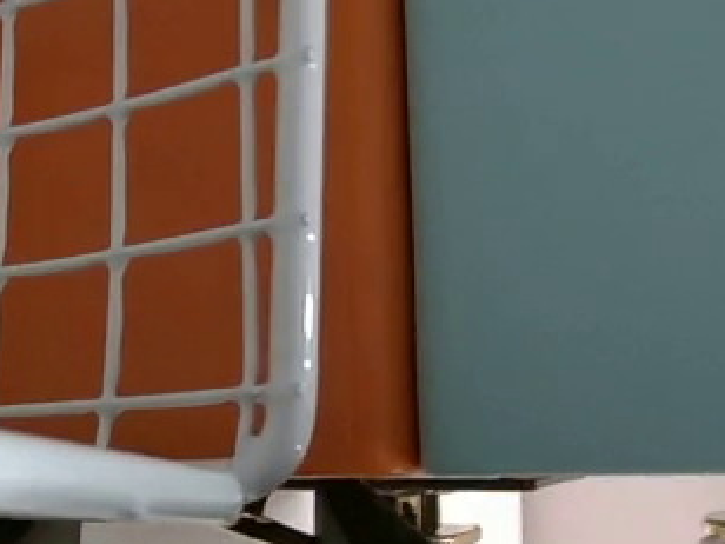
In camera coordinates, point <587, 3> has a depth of 8.6 cm.
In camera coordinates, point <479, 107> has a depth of 8.8 cm.
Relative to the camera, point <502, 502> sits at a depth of 50.9 cm.
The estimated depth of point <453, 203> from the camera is 8.7 cm.
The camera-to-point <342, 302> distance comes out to 8.7 cm.
